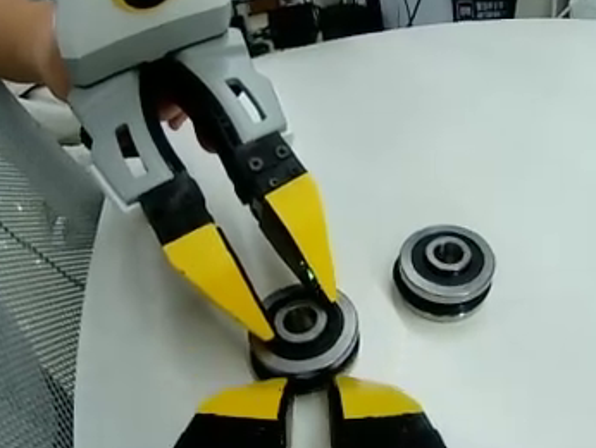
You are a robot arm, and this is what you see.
Looking at the spot at (205, 397) and the spot at (390, 230), what sits nearer the lens is the spot at (205, 397).
From the viewpoint of this photo, the spot at (419, 269) is 5.7in away.
Of the spot at (180, 407) and the spot at (558, 116), the lower depth value goes to the spot at (180, 407).
The actual distance between the wheel at (307, 329) and the spot at (419, 269) is close to 2.1in.
Looking through the camera, the wheel at (307, 329) is about 5.2in away.
